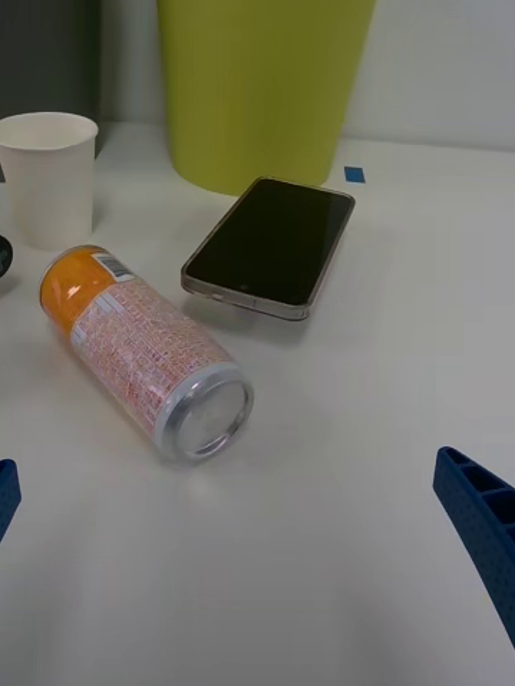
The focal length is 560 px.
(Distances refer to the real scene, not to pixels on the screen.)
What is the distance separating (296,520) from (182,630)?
0.220ft

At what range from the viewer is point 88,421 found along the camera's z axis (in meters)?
0.285

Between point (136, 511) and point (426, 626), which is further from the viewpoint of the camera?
point (136, 511)

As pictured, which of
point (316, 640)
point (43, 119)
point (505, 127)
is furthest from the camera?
point (505, 127)

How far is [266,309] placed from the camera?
317 mm

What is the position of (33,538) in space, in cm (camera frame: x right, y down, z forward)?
(-9.3, 8.1, 23.4)

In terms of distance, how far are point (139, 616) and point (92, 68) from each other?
458mm

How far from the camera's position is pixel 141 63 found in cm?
58.0

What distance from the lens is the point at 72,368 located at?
313 mm

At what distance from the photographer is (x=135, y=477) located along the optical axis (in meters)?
0.263

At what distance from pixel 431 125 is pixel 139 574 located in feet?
1.902

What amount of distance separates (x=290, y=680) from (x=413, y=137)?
586 millimetres

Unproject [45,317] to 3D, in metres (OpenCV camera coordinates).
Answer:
(-0.132, -0.016, 0.344)

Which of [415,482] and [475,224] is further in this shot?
[475,224]

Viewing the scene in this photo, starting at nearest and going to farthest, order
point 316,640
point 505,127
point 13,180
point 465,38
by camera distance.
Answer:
point 316,640 < point 13,180 < point 465,38 < point 505,127

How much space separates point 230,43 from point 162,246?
0.161 meters

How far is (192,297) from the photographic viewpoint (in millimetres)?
374

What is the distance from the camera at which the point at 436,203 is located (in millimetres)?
521

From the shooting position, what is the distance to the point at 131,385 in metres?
0.255

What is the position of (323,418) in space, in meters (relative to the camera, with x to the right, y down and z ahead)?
(0.034, 0.039, 0.302)

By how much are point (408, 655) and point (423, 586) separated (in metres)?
0.029

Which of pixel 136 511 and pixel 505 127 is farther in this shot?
pixel 505 127

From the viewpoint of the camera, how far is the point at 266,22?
395 millimetres
